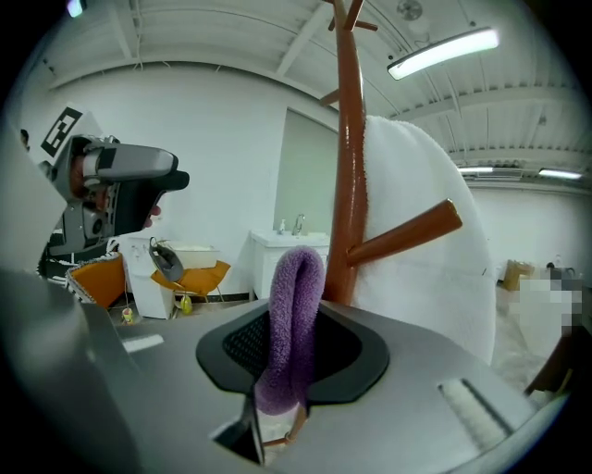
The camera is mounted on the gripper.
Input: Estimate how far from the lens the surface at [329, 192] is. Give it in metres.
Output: That's 1.942 metres.
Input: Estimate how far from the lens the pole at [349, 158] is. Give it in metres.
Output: That's 0.123 metres.
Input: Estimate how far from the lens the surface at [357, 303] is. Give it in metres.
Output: That's 0.128 metres.
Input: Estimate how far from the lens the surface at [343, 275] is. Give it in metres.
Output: That's 0.128 metres.
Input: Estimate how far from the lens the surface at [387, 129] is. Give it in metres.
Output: That's 0.105 metres.
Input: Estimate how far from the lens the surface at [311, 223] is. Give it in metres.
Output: That's 1.814 metres.
